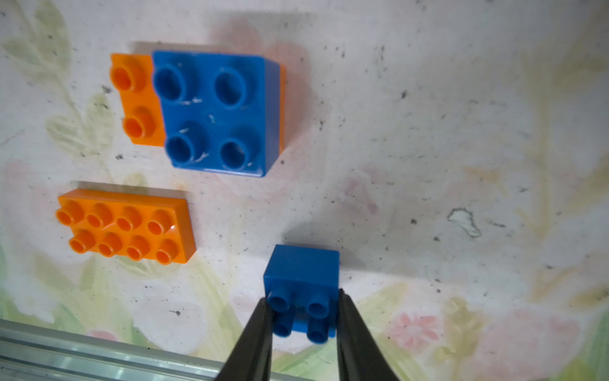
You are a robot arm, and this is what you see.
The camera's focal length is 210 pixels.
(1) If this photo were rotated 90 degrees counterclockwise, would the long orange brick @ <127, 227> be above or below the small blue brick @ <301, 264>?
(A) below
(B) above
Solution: A
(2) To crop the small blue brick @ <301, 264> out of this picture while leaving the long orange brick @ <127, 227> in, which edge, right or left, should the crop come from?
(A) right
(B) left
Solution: A
